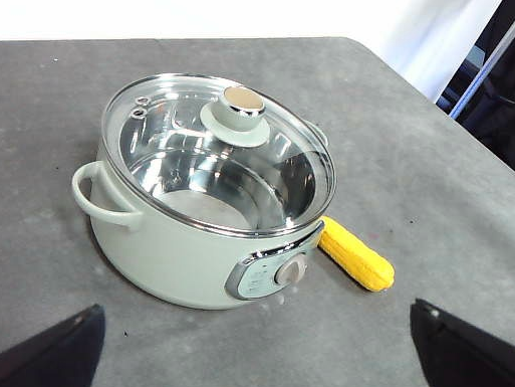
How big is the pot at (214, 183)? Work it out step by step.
Real size ≈ 22.1 cm
Edge pixels: (99, 146), (317, 243)
Size in the image = sqrt((317 - 99)^2 + (243 - 146)^2) = 239 px
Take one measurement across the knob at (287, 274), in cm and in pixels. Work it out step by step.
Real size ≈ 3.6 cm
Edge pixels: (276, 282), (307, 261)
Size in the image = sqrt((307 - 276)^2 + (282 - 261)^2) = 37 px
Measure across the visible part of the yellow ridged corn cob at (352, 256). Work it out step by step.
Real size ≈ 3.9 cm
Edge pixels: (343, 268), (362, 244)
Size in the image = sqrt((362 - 343)^2 + (268 - 244)^2) = 31 px
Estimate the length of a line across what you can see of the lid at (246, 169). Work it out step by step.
Real size ≈ 23.3 cm
Edge pixels: (107, 105), (326, 206)
Size in the image = sqrt((326 - 107)^2 + (206 - 105)^2) = 241 px
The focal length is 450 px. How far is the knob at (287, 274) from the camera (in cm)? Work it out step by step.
Depth = focal length * real size / size in the image = 450 * 3.6 / 37 = 43.8 cm
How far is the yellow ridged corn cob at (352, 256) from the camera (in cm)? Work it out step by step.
Depth = focal length * real size / size in the image = 450 * 3.9 / 31 = 56.6 cm
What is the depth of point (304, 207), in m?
0.481
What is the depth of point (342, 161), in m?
0.757
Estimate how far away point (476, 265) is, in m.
0.679
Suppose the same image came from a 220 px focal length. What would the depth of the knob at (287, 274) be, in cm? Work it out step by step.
Depth = focal length * real size / size in the image = 220 * 3.6 / 37 = 21.4 cm
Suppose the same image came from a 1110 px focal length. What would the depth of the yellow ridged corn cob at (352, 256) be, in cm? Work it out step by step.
Depth = focal length * real size / size in the image = 1110 * 3.9 / 31 = 139.6 cm
